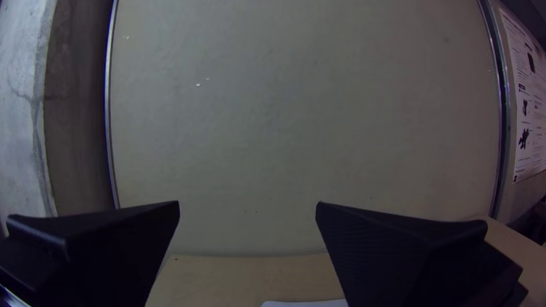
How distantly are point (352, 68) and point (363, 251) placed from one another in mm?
592

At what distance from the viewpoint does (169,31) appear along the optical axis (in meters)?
0.515

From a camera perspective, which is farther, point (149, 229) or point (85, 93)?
point (85, 93)

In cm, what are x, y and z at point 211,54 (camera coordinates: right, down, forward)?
(-15.1, -25.2, 53.5)

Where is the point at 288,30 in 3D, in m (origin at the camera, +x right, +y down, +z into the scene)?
(0.046, -0.319, 0.542)

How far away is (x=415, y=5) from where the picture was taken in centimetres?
55.3

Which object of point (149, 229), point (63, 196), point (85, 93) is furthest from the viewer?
point (85, 93)

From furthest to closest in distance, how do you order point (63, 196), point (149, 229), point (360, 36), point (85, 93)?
1. point (360, 36)
2. point (85, 93)
3. point (63, 196)
4. point (149, 229)

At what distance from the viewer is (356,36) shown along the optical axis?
557 millimetres

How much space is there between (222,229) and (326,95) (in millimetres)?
451

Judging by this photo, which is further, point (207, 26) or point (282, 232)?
point (282, 232)

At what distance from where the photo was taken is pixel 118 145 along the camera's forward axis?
0.543 m

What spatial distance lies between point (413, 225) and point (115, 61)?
72.3 centimetres

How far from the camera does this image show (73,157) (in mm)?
422

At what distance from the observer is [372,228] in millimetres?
66

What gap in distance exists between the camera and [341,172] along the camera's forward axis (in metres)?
0.599

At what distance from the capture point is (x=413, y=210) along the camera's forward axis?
633 mm

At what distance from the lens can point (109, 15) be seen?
47.1 centimetres

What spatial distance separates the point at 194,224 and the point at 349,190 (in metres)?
0.434

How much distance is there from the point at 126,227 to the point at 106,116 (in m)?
0.639

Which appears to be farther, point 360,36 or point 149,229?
point 360,36

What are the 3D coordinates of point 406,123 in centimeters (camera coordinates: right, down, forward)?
(39.6, -8.5, 59.7)

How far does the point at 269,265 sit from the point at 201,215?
228 millimetres
